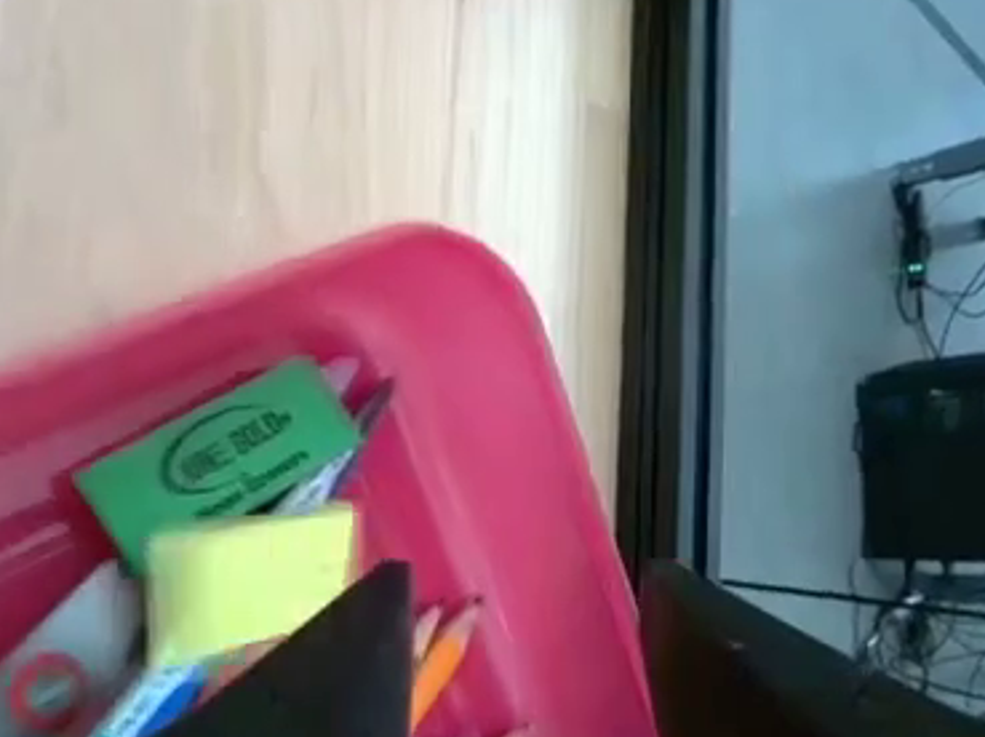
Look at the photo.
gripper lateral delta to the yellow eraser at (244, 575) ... 0.042 m to the left
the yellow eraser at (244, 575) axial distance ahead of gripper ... 0.024 m
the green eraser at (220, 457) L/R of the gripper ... left
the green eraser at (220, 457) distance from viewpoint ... 0.143 m
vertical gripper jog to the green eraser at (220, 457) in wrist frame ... 0.003 m up
